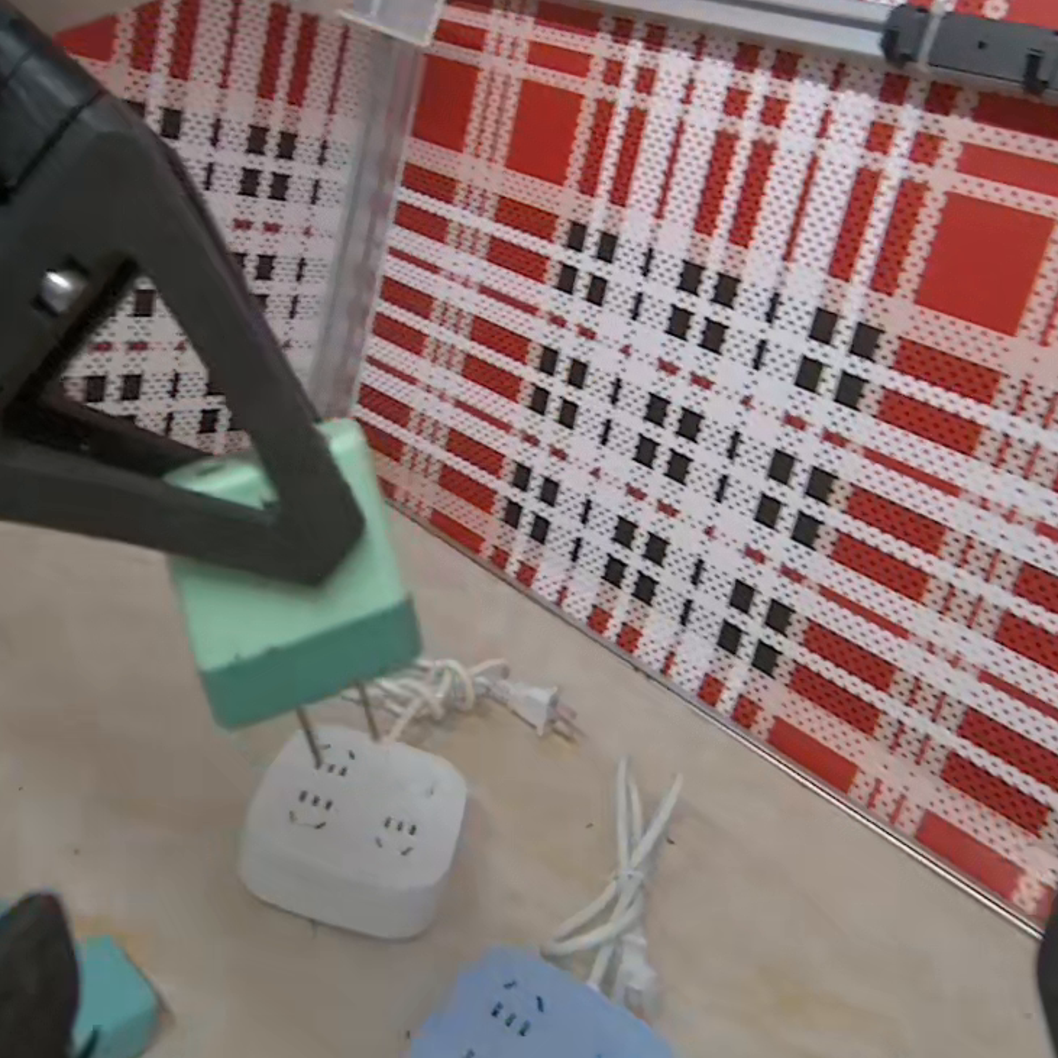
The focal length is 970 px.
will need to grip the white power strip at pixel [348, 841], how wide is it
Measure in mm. It measures about 98 mm.
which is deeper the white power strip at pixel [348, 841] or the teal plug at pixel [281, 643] The white power strip, it's more distant.
